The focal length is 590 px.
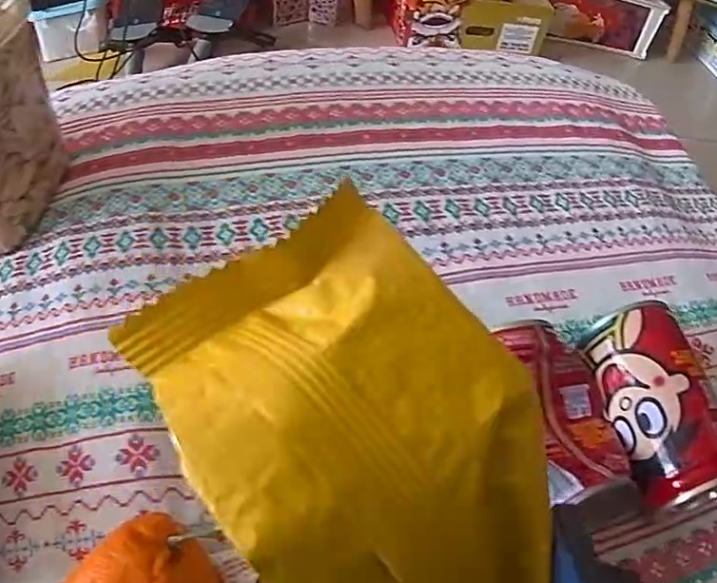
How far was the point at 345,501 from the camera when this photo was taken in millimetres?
78

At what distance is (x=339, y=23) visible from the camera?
108.7 centimetres

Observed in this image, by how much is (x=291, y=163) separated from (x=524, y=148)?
149 millimetres

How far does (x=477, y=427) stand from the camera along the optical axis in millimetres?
88

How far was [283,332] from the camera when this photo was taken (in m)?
0.087

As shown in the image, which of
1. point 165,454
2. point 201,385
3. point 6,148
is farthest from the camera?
point 6,148

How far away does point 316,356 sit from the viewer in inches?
3.34

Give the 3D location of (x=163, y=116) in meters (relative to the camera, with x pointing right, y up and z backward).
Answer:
(-0.127, 0.114, -0.351)

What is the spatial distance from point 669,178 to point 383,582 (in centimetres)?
39.8

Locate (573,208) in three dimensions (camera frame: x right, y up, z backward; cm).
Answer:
(12.8, 5.3, -33.4)

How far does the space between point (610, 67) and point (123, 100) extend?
43.38 inches

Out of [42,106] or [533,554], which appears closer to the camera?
[533,554]

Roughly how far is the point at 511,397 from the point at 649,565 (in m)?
0.177

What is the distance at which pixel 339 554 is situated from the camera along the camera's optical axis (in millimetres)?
77

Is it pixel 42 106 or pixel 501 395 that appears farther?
pixel 42 106

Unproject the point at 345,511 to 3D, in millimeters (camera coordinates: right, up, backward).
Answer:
(-2, -30, -77)

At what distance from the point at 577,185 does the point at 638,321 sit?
148mm

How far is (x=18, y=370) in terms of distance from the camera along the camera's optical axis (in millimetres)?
239

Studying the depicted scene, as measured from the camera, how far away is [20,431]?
8.72 inches

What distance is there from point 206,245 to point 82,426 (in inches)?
4.41

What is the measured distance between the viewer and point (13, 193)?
273 millimetres

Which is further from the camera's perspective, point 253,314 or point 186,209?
point 186,209

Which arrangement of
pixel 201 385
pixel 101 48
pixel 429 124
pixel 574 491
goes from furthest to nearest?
pixel 101 48, pixel 429 124, pixel 574 491, pixel 201 385
